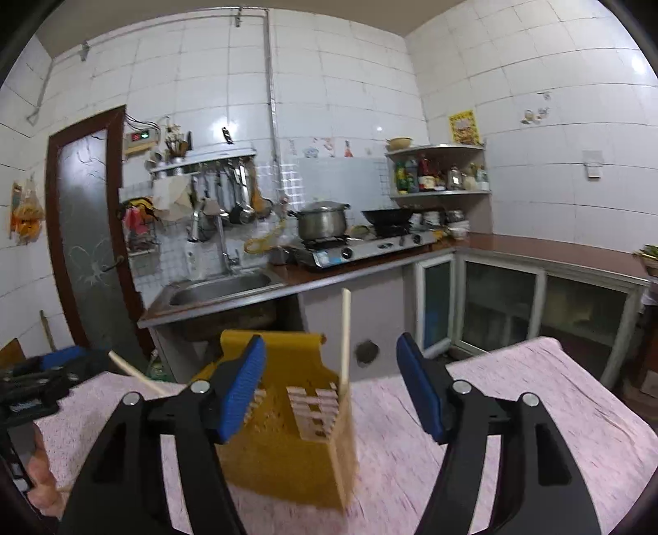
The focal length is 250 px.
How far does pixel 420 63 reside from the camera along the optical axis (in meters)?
1.584

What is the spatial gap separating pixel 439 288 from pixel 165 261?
1501 mm

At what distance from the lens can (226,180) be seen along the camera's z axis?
119.4 cm

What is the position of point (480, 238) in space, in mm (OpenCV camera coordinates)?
(988, -212, 1449)

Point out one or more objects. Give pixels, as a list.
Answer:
- bench (548, 377)

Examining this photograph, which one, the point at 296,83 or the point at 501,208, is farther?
the point at 501,208

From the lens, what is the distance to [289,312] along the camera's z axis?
1030 mm

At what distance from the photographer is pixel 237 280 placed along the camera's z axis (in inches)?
44.28

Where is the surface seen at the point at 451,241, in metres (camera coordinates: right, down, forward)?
(0.728, -0.171, 1.391)

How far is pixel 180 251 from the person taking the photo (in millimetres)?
1211

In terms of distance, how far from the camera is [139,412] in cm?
5.4

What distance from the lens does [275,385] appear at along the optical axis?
0.722 ft

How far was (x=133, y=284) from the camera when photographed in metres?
1.113

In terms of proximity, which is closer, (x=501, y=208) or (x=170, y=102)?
(x=170, y=102)

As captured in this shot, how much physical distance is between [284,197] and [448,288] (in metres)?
1.050

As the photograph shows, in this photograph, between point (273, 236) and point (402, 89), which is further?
point (402, 89)

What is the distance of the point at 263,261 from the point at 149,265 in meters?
0.672

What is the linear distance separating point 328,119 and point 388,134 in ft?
1.650
